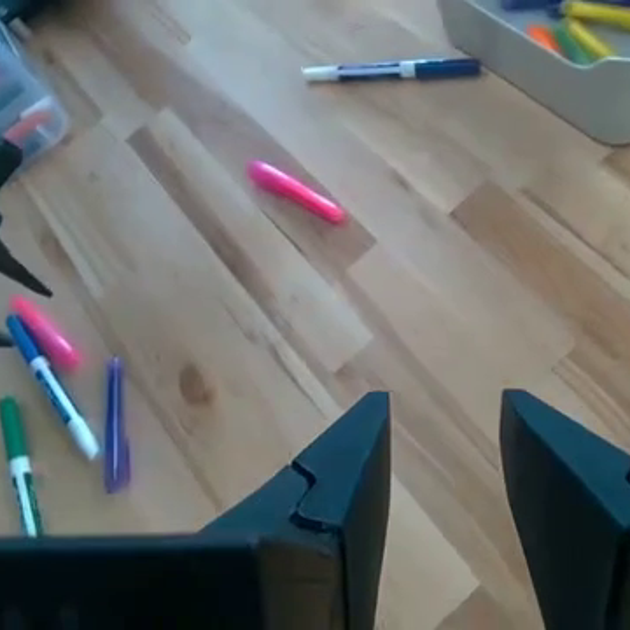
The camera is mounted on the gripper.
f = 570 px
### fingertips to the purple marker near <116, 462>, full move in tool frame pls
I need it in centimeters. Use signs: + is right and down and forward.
-18.7, +15.5, +20.2

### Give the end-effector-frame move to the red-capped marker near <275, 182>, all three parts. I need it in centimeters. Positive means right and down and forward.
-9.7, -0.3, +31.4

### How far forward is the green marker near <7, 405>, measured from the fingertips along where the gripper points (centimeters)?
24.3

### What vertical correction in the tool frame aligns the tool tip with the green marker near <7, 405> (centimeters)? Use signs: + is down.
+13.7

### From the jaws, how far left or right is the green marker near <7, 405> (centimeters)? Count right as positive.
-27.8

